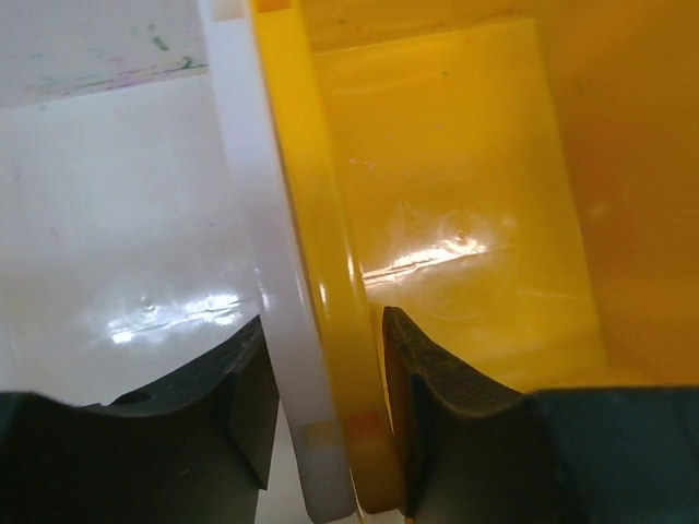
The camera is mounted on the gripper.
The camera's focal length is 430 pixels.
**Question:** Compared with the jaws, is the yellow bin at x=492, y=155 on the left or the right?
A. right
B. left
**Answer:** A

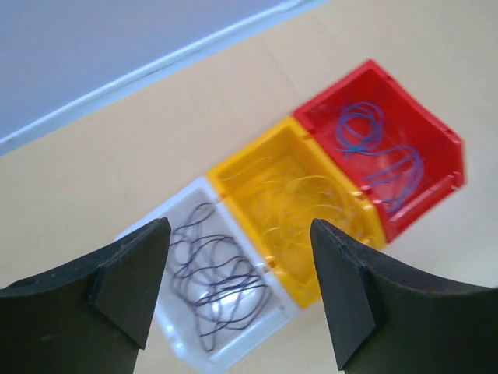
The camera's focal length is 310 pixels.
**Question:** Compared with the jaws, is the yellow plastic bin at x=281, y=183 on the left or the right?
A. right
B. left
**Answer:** A

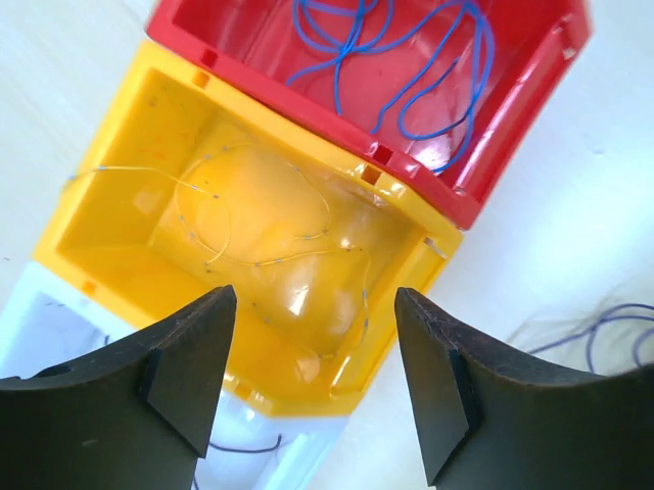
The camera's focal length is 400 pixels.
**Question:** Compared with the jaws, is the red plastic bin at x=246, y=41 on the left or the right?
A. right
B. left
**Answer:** B

